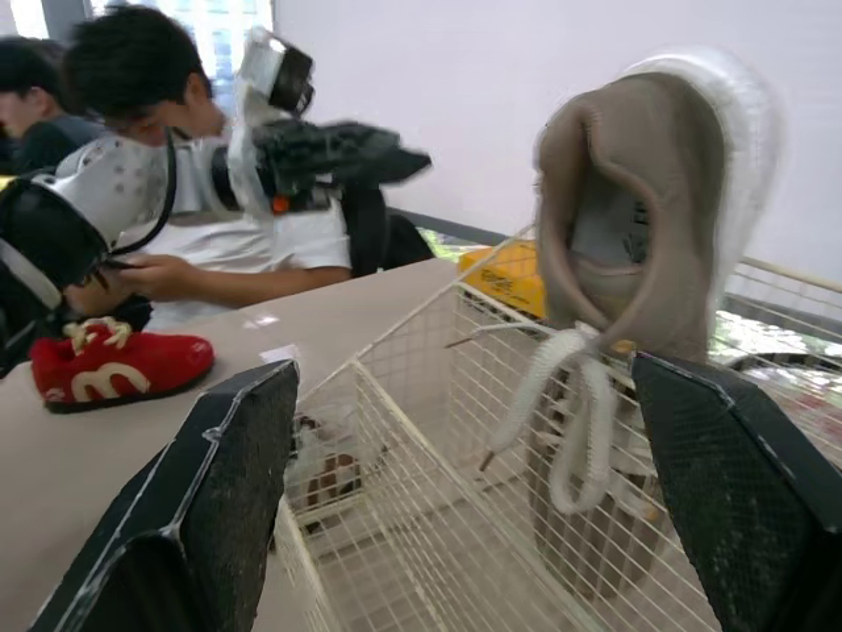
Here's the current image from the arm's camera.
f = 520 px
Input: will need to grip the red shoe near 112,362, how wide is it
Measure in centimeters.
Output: I'd estimate 8.1 cm.
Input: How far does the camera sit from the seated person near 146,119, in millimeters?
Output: It's roughly 896 mm from the lens.
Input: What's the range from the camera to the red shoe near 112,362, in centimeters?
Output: It's 49.3 cm away.
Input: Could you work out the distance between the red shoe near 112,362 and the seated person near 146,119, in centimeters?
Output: It comes to 59.1 cm.
